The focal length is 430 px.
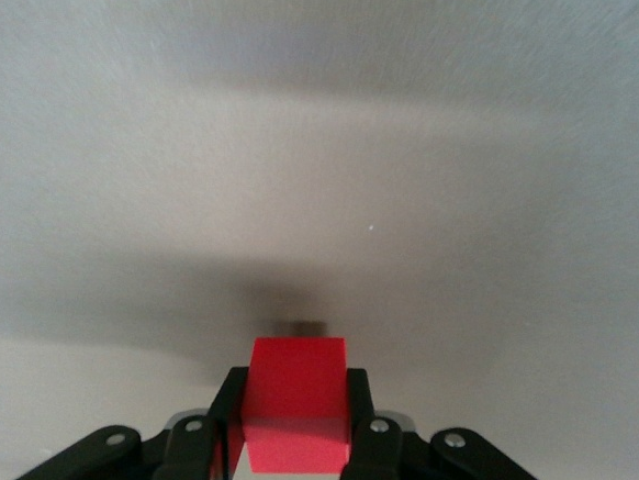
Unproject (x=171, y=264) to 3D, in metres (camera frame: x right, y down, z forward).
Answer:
(-0.052, 0.009, 0.150)

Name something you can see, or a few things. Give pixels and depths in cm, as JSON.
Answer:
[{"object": "small red cube", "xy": [295, 401], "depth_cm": 13.0}]

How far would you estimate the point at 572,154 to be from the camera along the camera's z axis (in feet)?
0.411

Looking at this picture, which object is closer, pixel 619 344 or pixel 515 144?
pixel 515 144

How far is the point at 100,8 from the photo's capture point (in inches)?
4.50

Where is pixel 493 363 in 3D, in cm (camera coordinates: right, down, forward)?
(7.1, 5.0, 17.0)

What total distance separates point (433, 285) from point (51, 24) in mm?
140

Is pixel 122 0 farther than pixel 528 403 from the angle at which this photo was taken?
No

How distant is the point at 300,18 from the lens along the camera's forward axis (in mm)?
112

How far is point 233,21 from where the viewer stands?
0.114 m

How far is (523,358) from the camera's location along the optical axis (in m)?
0.169

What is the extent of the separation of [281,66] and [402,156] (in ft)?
0.141

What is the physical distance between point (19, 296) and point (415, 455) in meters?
0.151

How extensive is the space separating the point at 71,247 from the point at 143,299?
3.0 cm

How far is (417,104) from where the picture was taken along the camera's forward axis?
4.74 inches

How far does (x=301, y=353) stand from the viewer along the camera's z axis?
0.145 metres

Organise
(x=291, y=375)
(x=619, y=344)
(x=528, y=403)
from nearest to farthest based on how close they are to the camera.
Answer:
(x=291, y=375), (x=619, y=344), (x=528, y=403)

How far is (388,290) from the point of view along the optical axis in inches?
6.03
